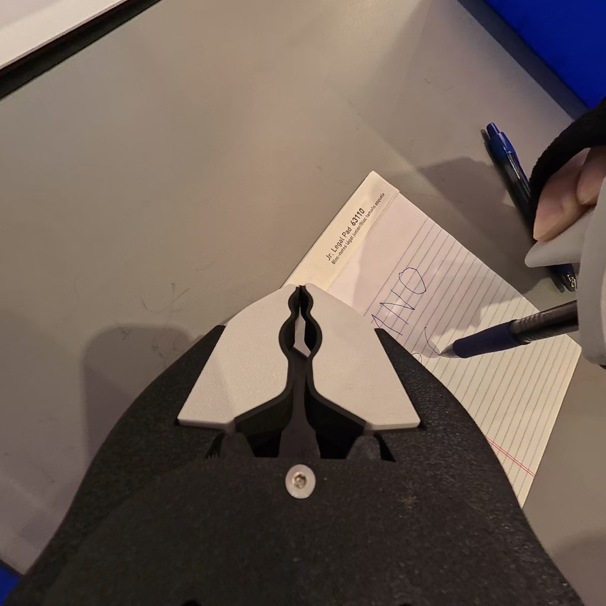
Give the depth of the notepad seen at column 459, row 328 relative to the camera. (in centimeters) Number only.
17.2
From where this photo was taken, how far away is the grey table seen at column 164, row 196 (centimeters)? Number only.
14.4
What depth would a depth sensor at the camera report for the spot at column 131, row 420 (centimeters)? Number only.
6.3
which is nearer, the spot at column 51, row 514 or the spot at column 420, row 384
spot at column 420, row 384
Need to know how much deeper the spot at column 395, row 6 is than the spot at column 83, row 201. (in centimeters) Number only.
6.7
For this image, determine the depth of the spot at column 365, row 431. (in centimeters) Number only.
6.3
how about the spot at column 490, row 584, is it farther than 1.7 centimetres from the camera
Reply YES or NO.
YES
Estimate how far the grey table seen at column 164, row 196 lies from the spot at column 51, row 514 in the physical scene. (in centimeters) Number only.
16.1
